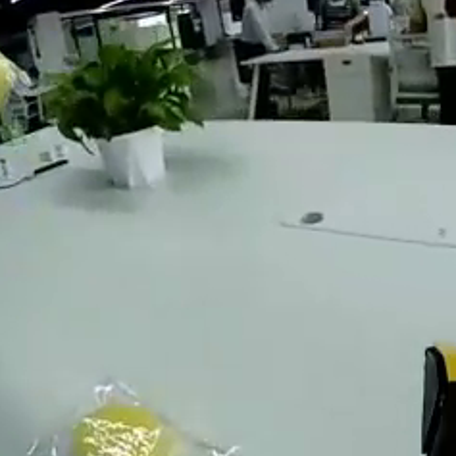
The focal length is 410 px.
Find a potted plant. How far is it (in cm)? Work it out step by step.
Location: (127, 97)
Opposite edges: (97, 140), (181, 53)
Apparent size = √((181 − 97)² + (140 − 53)²) = 121 px
True size ≈ 27.4 cm
Distance from the camera = focal length × true size ÷ apparent size = 410 × 27.4 ÷ 121 = 92.8 cm
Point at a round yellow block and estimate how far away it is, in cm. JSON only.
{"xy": [124, 445], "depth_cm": 26.2}
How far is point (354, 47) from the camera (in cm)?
338.2
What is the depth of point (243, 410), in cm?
31.9
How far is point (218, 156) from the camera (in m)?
1.062
